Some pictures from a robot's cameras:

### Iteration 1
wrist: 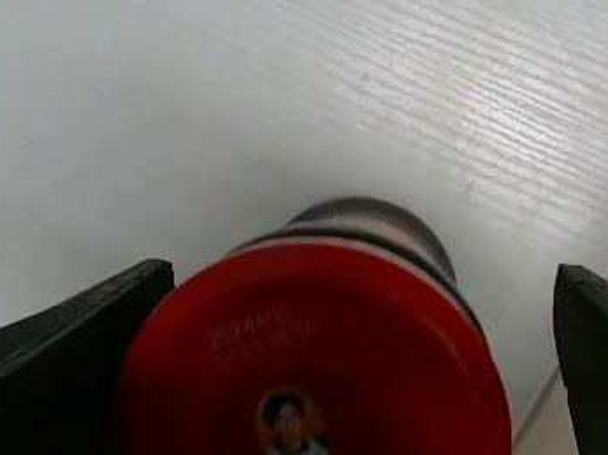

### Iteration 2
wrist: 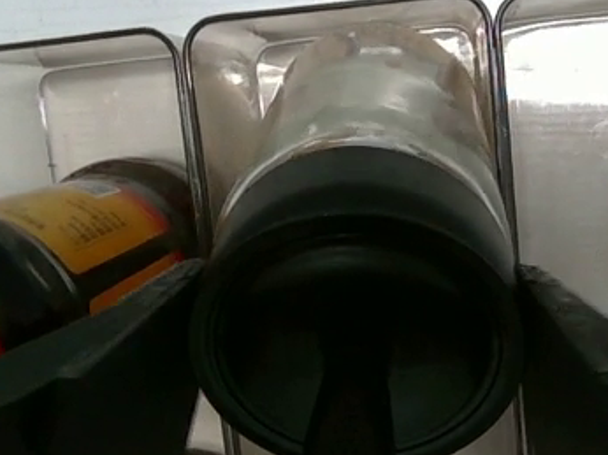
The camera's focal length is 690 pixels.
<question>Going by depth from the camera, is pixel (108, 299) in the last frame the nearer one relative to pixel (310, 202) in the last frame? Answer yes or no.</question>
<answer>no</answer>
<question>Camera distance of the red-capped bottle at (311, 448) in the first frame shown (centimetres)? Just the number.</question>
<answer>10.5</answer>
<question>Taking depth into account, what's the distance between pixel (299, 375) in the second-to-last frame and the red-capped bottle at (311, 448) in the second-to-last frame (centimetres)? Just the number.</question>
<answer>1.1</answer>
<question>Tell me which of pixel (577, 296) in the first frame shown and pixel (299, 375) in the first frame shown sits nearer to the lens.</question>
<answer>pixel (299, 375) in the first frame shown</answer>
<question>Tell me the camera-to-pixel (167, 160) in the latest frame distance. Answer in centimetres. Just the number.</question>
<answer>24.9</answer>
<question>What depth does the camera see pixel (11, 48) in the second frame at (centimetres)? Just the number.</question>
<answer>25.2</answer>
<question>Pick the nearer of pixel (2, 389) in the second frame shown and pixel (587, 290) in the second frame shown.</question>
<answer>pixel (2, 389) in the second frame shown</answer>
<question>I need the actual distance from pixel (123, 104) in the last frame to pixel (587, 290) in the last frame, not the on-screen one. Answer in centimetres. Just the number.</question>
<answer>17.3</answer>
